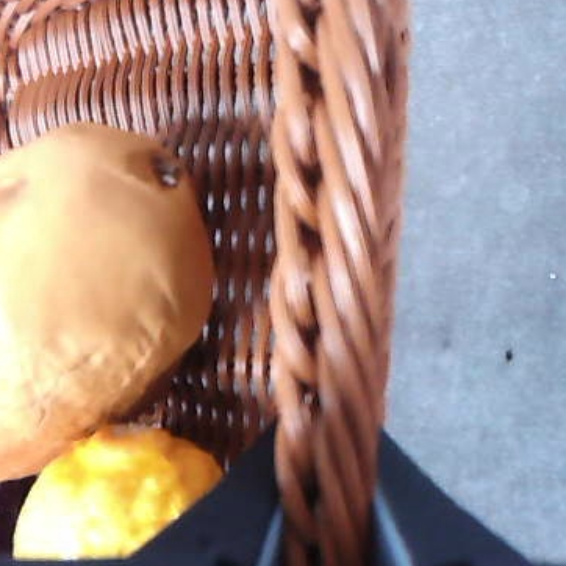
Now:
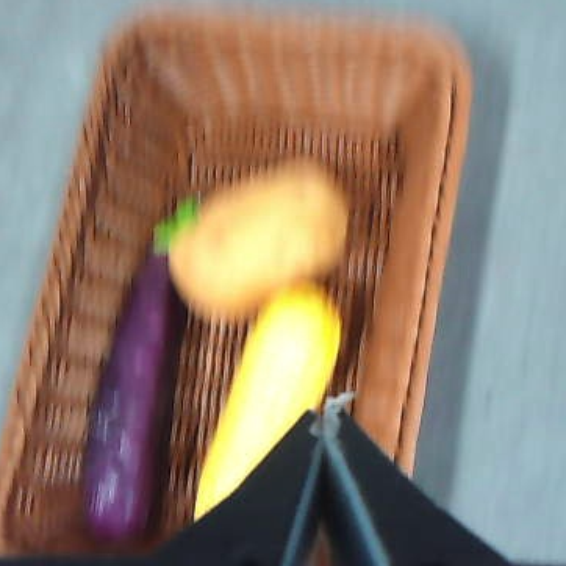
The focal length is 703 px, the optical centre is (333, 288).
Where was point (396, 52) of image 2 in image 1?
out of view
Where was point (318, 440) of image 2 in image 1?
on the gripper
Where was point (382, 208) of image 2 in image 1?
out of view
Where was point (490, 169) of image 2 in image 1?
out of view
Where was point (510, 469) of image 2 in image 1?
out of view
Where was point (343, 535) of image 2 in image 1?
on the gripper
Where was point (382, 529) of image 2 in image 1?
on the gripper
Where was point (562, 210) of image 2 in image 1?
out of view
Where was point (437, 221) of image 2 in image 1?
out of view
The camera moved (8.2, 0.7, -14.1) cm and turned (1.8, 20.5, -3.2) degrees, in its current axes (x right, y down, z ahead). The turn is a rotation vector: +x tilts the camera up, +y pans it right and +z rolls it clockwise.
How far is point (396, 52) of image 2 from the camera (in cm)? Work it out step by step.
Match in image 1: out of view, so can't triangulate
Depth by eye ≈ 35.3 cm
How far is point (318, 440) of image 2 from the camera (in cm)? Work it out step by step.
Match in image 1: it moves with the camera, so can't triangulate
Depth by eye ≈ 11.2 cm
